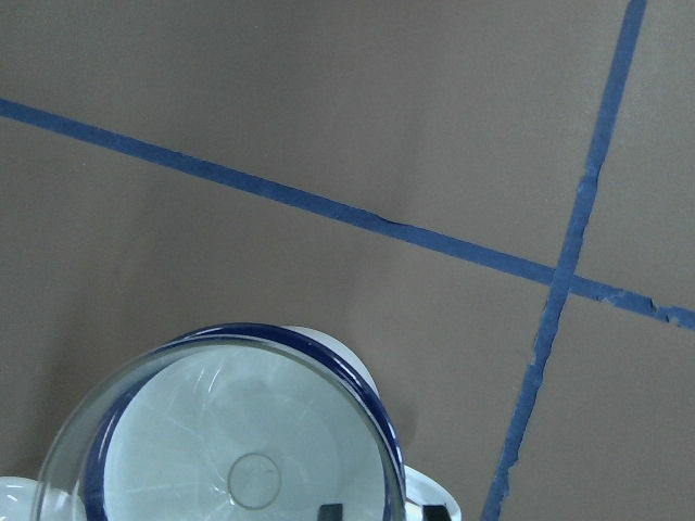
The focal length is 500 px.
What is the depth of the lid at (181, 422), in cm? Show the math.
Physical span ≈ 12.1 cm
Opposite edges: (68, 422), (390, 422)
Span in the image = 390 - 68 = 322 px
Depth = focal length × physical span / span in the image = 500 × 12.1 / 322 = 18.8 cm
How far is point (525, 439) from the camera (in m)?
0.263
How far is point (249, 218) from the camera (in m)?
0.279
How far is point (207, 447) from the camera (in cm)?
20.4
